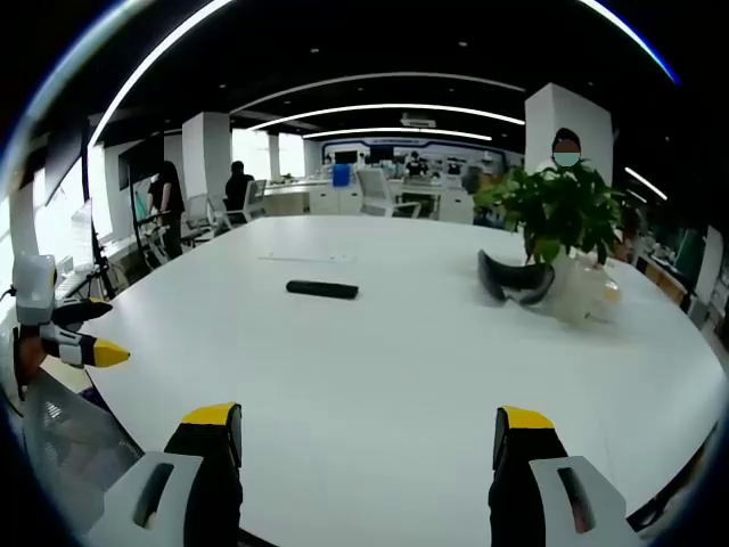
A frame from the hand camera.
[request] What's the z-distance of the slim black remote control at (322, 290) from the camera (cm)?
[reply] 46 cm or so.
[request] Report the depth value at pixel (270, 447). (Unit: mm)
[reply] Close to 193 mm.
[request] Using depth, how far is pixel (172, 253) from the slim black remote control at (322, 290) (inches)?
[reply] It's about 89 in.
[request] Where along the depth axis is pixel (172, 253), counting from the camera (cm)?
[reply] The camera is 176 cm from pixel (172, 253).
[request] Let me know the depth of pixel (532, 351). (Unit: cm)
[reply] Close to 30 cm.
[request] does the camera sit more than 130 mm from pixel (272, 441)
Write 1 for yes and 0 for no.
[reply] 1
